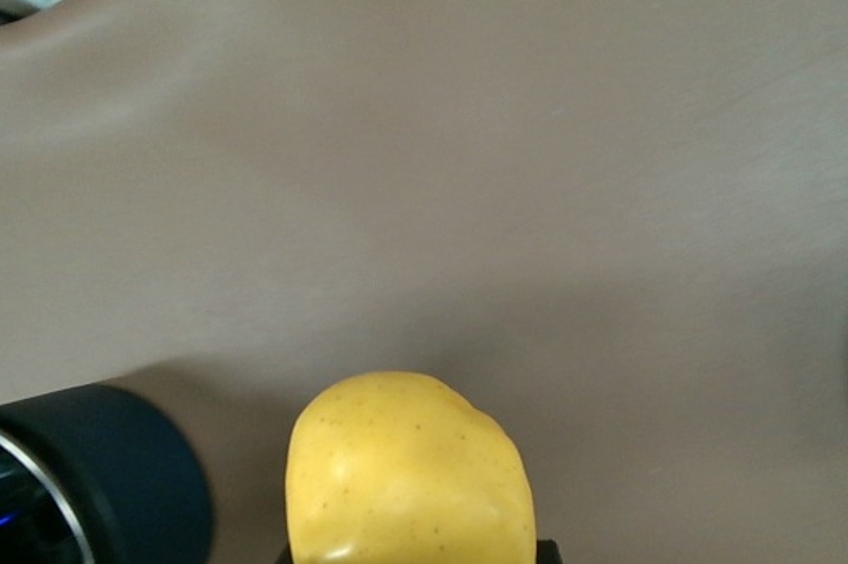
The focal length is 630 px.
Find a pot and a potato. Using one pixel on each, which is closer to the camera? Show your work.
Pot: pixel (72, 517), depth ≈ 29.8 cm
Potato: pixel (412, 558), depth ≈ 12.9 cm
Comparison: 12.9 < 29.8
Closer: potato
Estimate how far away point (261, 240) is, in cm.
36.0
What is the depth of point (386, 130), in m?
0.33
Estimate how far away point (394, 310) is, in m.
0.35
